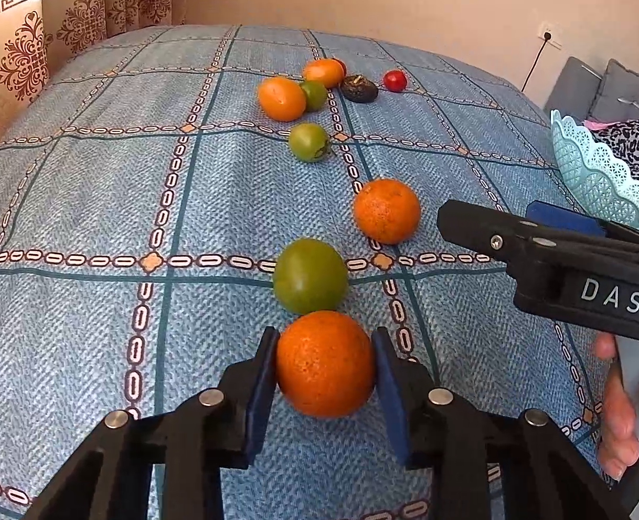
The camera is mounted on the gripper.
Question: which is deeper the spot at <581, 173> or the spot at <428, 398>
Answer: The spot at <581, 173>.

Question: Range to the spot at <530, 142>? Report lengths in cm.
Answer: 34.3 cm.

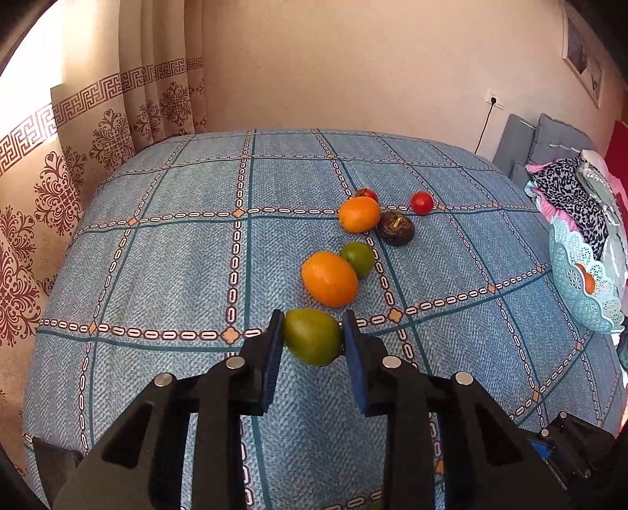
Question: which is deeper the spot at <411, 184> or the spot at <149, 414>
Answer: The spot at <411, 184>.

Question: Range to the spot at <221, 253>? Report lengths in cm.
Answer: 20.4 cm.

